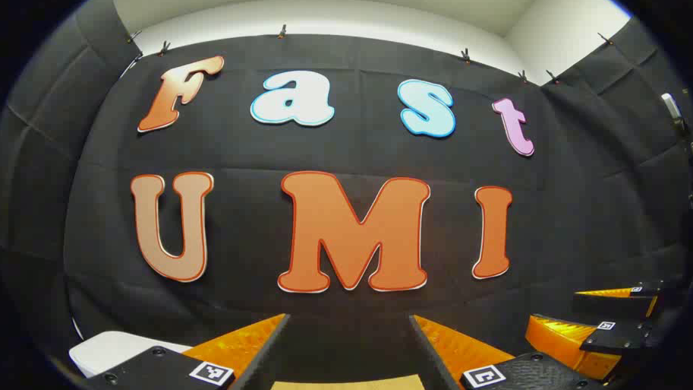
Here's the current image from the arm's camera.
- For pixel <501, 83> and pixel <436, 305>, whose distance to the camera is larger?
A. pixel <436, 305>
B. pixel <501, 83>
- B. pixel <501, 83>
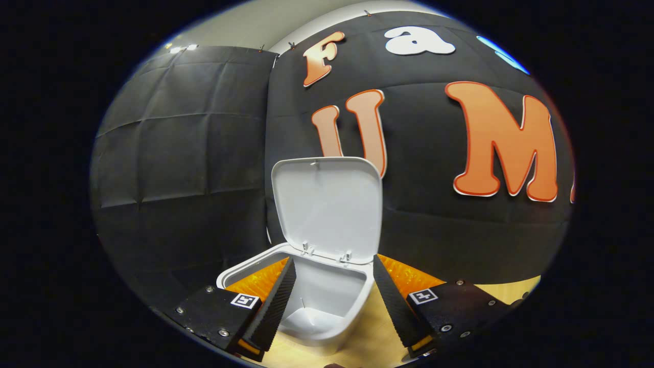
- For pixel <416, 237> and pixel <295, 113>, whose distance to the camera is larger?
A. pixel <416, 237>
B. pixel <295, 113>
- B. pixel <295, 113>
